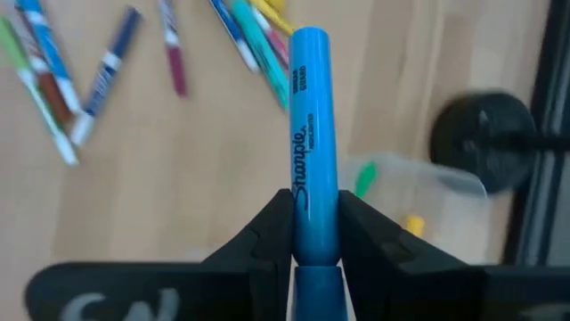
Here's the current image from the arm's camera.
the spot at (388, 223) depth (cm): 7.7
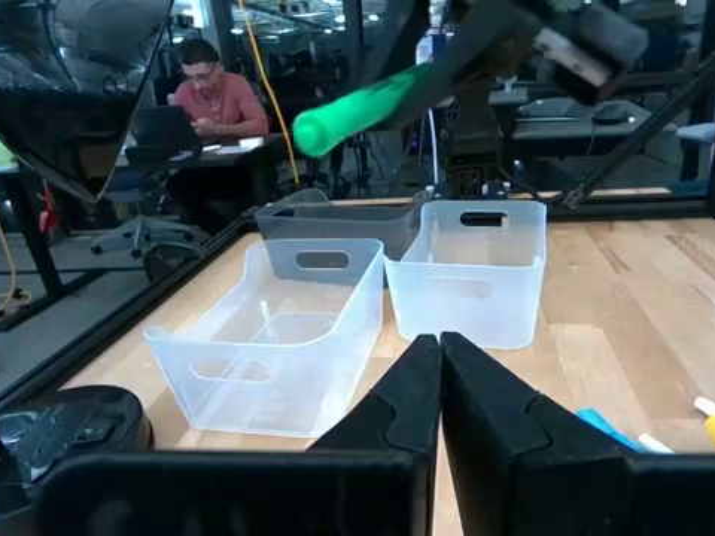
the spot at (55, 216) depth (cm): 368.0
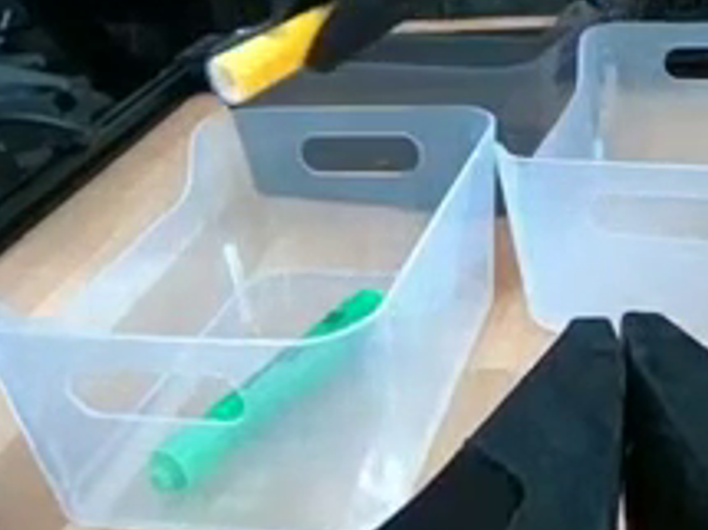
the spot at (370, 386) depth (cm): 32.7
